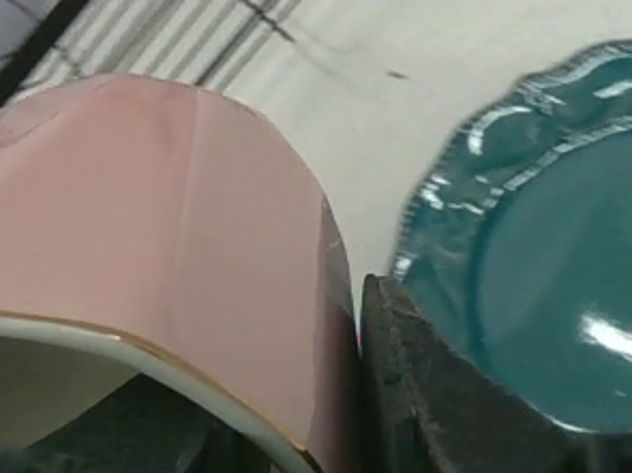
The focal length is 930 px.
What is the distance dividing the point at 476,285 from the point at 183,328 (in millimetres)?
327

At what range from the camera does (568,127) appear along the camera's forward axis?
40.3 cm

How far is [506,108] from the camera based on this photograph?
41.5 cm

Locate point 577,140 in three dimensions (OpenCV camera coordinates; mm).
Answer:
(114, -42, 402)

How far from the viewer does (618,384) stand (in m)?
0.353

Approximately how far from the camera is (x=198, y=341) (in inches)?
3.50

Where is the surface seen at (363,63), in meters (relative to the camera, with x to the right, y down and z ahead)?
(0.027, -0.097, 0.515)

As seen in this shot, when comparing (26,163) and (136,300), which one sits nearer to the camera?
(136,300)

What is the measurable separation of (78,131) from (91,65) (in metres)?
0.581

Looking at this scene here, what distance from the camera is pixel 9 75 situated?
442 millimetres

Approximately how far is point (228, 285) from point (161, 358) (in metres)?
0.019

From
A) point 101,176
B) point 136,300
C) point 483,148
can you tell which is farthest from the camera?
point 483,148

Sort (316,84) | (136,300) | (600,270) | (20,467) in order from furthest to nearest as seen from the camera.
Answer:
(316,84) > (600,270) > (136,300) > (20,467)

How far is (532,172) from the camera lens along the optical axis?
409 mm

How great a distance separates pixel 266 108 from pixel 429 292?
0.188 meters

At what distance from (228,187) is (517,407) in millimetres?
48

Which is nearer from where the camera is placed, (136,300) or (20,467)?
(20,467)

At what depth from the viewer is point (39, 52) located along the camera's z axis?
0.444 m

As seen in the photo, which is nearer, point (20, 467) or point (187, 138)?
point (20, 467)

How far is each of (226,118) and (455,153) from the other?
0.293 m

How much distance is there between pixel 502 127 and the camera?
415 mm

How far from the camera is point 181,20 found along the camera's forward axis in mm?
633

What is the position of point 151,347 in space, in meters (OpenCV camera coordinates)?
(-0.015, 0.010, 0.084)
